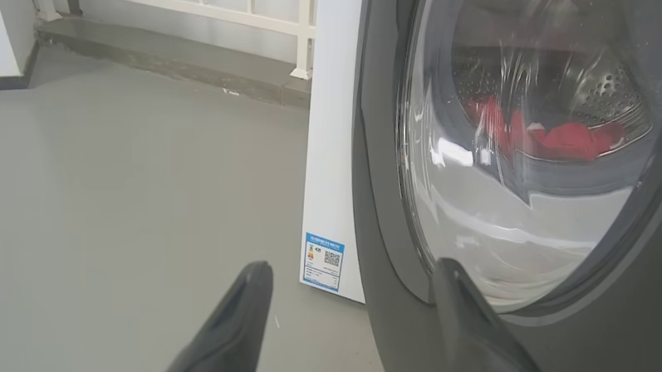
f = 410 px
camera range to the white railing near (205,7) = 60 inches.
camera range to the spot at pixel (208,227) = 35 inches.
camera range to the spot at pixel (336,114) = 22 inches.
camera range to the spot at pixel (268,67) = 62 inches.
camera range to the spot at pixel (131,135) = 48 inches.
